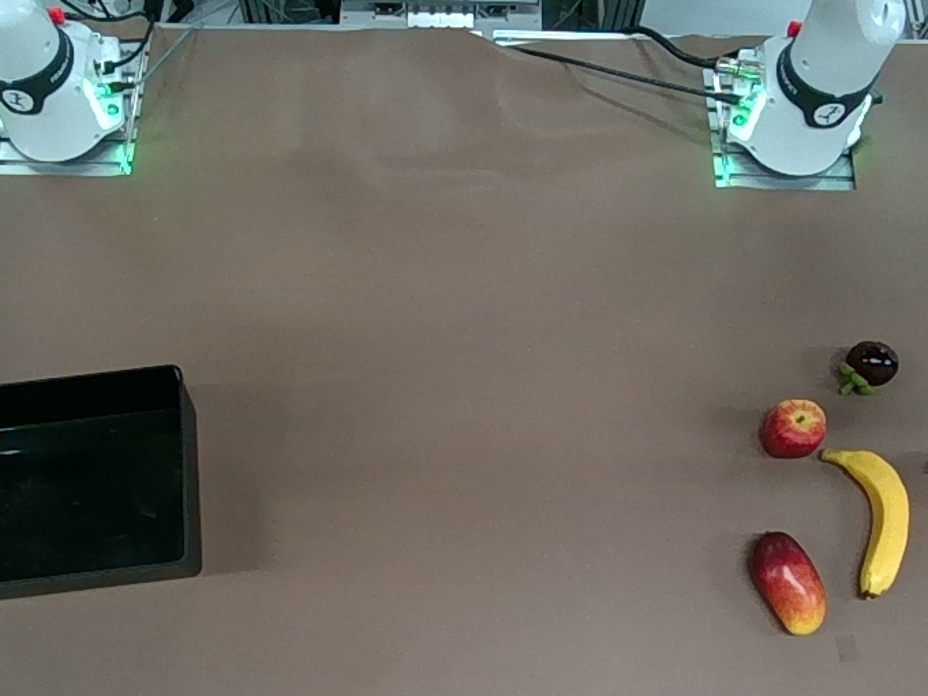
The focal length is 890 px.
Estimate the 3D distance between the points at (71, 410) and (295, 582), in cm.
36.4
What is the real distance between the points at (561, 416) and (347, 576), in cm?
34.0
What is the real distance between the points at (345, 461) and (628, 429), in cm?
36.2
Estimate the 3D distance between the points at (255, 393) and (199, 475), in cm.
12.9
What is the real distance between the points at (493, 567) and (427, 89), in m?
0.713
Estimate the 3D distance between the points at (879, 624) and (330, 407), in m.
0.716
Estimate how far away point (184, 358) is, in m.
1.169
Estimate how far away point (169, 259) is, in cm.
121.3
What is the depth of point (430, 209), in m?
1.225
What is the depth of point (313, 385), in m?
1.154
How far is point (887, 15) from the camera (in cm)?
102.4
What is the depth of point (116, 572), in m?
1.070
